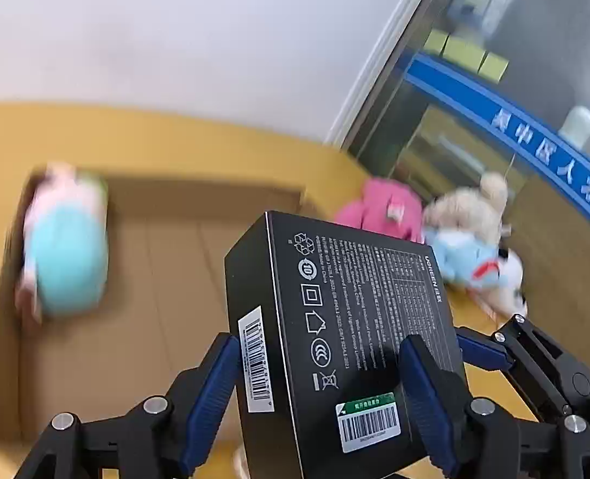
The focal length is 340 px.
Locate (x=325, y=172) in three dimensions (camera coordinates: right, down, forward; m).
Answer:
(0.079, -0.178, 0.875)

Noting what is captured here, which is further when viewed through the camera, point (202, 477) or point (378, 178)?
point (378, 178)

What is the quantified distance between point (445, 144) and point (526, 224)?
0.333 metres

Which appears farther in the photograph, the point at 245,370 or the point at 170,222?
the point at 170,222

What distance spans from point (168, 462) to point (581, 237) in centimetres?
85.2

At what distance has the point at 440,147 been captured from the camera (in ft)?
2.886

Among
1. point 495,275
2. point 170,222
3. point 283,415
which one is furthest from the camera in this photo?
point 495,275

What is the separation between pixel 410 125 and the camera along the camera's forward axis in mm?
959

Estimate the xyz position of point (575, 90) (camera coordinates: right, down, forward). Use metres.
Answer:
(0.674, -0.376, 0.534)

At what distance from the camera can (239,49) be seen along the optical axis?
745 mm

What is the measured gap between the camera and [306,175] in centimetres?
81.3

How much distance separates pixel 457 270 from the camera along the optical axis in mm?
590

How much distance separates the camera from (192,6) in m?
0.608

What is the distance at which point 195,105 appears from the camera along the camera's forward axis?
0.805 metres

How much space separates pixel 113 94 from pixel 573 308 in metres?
1.223

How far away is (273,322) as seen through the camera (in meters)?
0.104

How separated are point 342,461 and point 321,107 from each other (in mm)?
1020

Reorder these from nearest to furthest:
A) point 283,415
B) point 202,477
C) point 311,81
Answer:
point 283,415 < point 202,477 < point 311,81

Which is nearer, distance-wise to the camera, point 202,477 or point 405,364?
point 405,364

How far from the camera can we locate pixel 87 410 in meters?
0.223

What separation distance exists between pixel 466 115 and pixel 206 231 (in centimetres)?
76.4

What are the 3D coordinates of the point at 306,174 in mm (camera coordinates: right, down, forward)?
(28, -161, 813)

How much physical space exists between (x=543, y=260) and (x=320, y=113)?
77.3 cm
